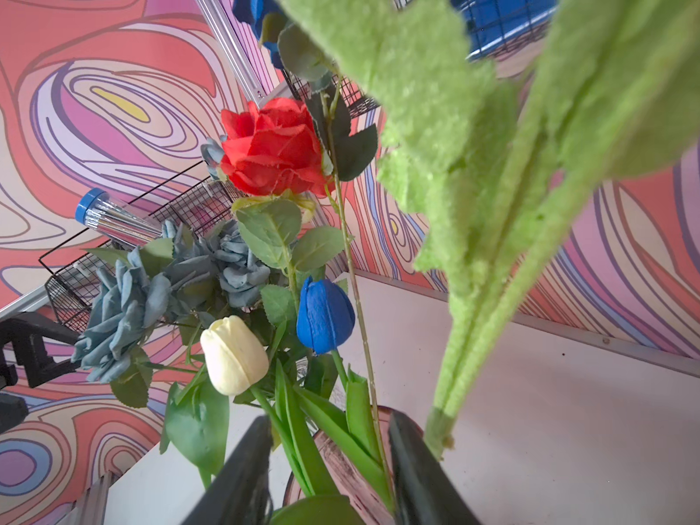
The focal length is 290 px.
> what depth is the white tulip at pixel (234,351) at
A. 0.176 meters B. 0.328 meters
A. 0.176 meters
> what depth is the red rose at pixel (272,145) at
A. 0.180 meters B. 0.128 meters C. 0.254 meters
A. 0.180 meters
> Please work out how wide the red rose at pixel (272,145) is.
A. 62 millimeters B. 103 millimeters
A. 62 millimeters
